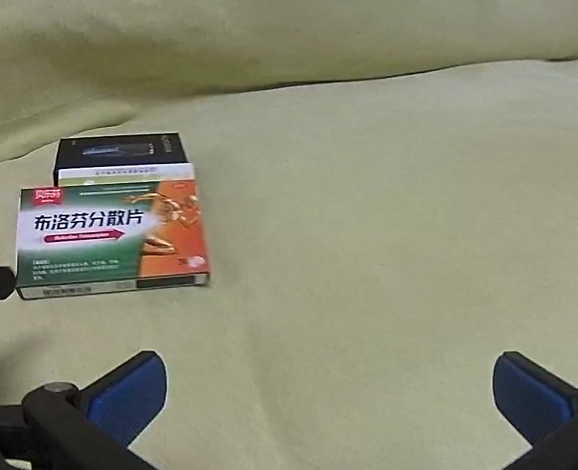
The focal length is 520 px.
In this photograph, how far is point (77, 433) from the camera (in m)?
0.074

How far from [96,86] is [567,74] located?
660mm

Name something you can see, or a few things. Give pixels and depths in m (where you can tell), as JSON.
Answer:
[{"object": "black box", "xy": [120, 148]}, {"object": "green-covered sofa seat", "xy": [410, 238], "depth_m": 0.407}]

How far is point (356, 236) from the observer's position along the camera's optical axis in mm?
411

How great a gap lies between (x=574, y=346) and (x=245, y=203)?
0.288 meters

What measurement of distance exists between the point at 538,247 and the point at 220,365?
0.265 meters

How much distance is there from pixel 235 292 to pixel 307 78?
38.2 centimetres

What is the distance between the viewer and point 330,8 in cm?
60.2

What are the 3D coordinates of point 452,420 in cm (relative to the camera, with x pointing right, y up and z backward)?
(9.4, -10.8, -27.9)

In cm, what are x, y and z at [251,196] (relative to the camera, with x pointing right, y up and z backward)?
(-3.3, 3.4, -45.9)

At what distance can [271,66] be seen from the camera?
0.635 meters

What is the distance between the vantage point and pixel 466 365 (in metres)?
0.308

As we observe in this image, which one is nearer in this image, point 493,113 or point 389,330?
point 389,330

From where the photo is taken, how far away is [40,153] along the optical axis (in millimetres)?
555

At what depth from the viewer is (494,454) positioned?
25.8 centimetres

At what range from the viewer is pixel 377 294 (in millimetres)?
362

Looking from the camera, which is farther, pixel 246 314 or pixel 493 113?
pixel 493 113

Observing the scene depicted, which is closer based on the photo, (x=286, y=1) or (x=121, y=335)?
(x=121, y=335)
